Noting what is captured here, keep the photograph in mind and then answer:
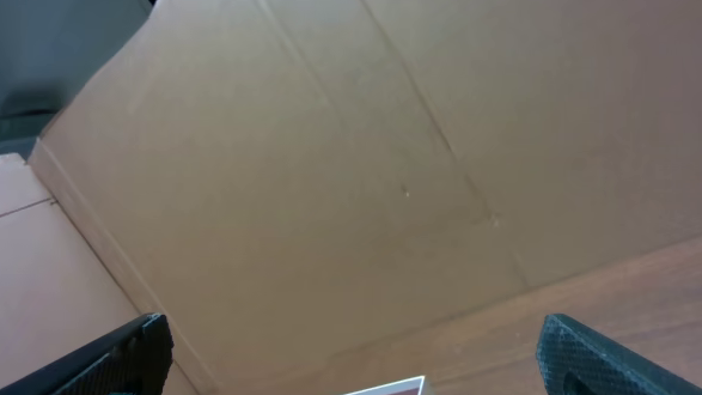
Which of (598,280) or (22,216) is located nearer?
(598,280)

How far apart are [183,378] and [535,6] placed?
3.674 ft

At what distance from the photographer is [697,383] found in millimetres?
347

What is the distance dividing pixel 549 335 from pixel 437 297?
624mm

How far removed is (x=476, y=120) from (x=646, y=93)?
209 millimetres

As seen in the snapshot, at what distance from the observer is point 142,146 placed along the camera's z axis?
0.815 m

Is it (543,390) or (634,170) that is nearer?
(543,390)

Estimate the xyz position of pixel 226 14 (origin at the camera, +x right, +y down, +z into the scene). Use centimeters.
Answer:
(-21.2, -31.0, 65.2)

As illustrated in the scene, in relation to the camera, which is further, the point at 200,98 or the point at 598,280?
the point at 200,98

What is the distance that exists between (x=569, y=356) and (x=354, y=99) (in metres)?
0.576

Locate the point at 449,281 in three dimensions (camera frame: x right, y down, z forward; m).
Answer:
(0.169, 0.146, 0.672)

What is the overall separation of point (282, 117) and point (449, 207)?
0.323m

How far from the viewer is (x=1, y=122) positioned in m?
1.090

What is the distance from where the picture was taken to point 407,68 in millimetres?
581

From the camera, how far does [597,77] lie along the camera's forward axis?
0.502 metres

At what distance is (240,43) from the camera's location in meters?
0.661

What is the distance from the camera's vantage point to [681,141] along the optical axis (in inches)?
19.50

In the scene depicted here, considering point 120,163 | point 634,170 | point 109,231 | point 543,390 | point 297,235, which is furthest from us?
point 109,231

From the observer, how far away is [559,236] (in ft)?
1.920

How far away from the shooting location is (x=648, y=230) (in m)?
0.540

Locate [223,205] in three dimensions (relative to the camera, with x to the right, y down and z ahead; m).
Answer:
(-0.261, 0.016, 0.790)

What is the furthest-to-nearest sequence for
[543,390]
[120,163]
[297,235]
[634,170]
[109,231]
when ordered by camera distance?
[109,231] → [120,163] → [297,235] → [634,170] → [543,390]

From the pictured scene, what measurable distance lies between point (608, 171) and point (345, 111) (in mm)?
394
